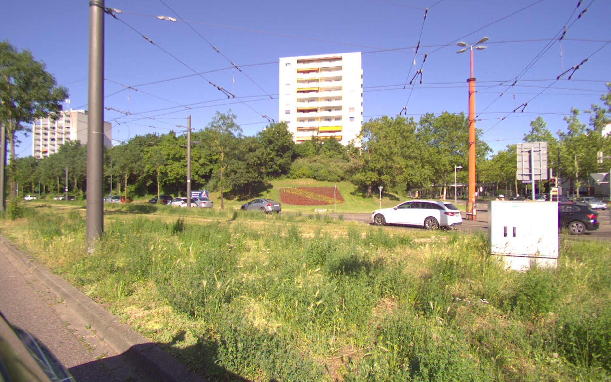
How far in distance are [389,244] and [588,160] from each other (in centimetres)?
7551

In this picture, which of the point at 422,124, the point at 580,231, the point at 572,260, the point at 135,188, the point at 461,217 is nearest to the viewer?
the point at 572,260

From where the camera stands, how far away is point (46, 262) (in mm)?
6374

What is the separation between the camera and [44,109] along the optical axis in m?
14.7

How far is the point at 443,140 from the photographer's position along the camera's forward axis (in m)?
70.7

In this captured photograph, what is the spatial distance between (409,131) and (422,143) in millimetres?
5394

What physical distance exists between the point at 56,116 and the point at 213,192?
3848 cm

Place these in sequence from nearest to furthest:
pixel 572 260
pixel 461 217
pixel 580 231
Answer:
pixel 572 260
pixel 580 231
pixel 461 217

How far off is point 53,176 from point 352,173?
2374 inches

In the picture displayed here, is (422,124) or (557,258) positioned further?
(422,124)

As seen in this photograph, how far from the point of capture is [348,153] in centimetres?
5995

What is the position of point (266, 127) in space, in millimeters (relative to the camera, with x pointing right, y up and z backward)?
(-6475, 10066, -52930)

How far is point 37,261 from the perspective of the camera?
6.59 metres

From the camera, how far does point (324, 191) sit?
1934 inches

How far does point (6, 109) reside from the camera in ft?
46.4

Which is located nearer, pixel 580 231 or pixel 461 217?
pixel 580 231

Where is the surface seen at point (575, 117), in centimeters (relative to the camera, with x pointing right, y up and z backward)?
(3687, 973, -4534)

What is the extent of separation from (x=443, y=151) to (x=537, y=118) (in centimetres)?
1859

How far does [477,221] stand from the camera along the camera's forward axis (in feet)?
49.3

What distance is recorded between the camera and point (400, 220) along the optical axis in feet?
56.6

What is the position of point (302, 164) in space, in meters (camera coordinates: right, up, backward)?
(-0.61, 4.50, -56.27)

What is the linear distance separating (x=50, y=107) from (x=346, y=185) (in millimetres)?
42219

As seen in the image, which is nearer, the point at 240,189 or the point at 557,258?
the point at 557,258
